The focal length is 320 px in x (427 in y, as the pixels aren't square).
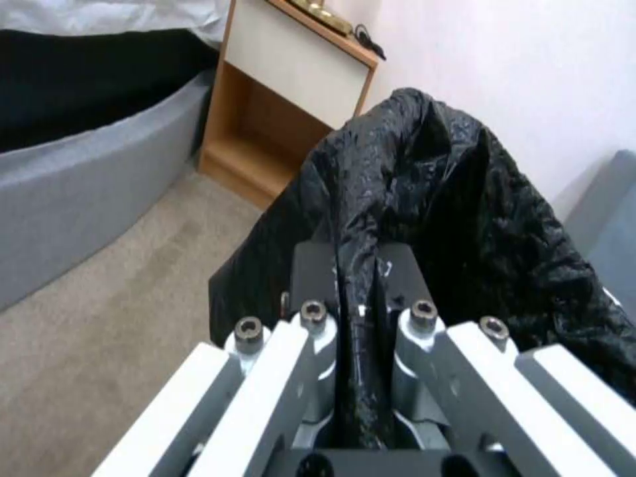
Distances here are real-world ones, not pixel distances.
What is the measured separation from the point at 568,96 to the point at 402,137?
3.991 ft

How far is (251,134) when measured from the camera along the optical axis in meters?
1.17

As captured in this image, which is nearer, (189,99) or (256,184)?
(189,99)

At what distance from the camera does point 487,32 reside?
3.350 feet

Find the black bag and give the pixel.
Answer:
(464, 218)

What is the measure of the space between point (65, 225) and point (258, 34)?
54.6 centimetres

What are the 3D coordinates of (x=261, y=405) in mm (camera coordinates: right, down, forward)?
(-11, 25, 65)

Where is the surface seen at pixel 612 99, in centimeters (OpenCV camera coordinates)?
(93.6, -33.0, 101.8)

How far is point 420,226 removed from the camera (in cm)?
17.4

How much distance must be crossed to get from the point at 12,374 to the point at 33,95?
29.9cm

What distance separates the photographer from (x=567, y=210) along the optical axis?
1.15m

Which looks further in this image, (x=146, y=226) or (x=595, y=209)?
(x=595, y=209)

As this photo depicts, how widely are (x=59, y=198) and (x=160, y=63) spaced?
1.051 ft

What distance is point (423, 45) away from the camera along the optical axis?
106.6 cm

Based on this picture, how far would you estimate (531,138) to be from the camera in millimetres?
1097

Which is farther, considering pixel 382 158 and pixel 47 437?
pixel 47 437

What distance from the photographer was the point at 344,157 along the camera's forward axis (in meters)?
0.14

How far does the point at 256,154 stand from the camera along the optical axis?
3.550ft
